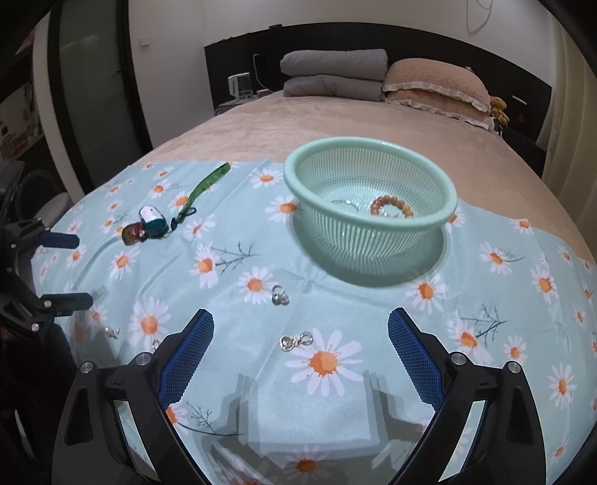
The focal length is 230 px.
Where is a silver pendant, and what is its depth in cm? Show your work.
Location: (295, 341)
Opposite edges: (280, 345), (312, 337)
Size in pixels = √((312 − 280)² + (345 − 337)²) = 33 px
Actual size ≈ 2.9 cm
Depth = focal length × actual size / size in pixels = 230 × 2.9 / 33 = 20.2 cm
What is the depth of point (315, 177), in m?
0.322
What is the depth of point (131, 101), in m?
1.136
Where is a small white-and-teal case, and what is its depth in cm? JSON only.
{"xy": [153, 220], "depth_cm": 29.4}
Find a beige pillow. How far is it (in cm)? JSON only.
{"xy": [437, 82], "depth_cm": 83.3}
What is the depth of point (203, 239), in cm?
28.6
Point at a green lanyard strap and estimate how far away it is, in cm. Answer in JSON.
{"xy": [209, 183], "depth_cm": 39.2}
